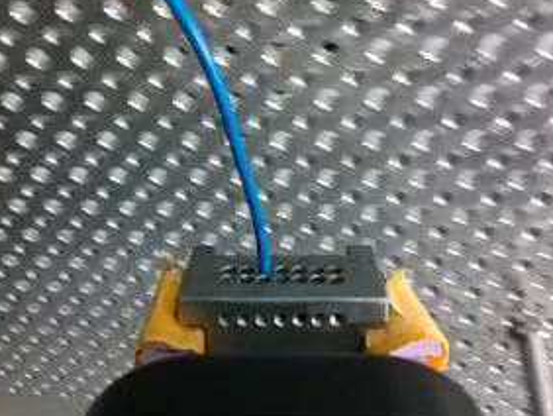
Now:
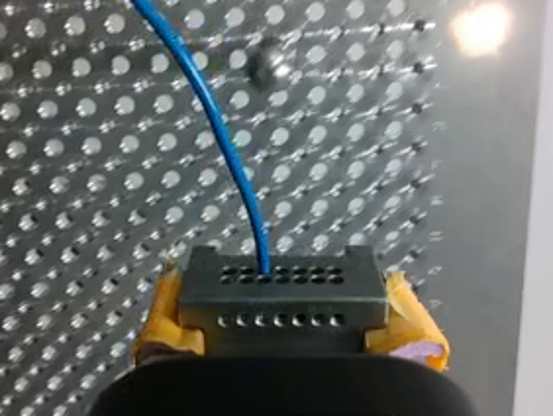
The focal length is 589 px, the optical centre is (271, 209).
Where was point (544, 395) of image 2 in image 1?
out of view
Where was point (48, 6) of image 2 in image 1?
out of view
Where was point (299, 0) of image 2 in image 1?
out of view
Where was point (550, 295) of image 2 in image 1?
out of view
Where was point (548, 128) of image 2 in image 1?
out of view
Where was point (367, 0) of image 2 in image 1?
out of view
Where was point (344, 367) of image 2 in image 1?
on the gripper
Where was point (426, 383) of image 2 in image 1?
on the gripper
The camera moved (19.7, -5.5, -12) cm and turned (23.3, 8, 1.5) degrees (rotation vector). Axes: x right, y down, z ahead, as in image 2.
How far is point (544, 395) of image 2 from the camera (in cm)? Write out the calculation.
Same point in image 1: out of view, so can't triangulate
Depth ≈ 35.5 cm
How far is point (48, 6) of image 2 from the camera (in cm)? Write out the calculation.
Same point in image 1: out of view, so can't triangulate
Depth ≈ 29.5 cm
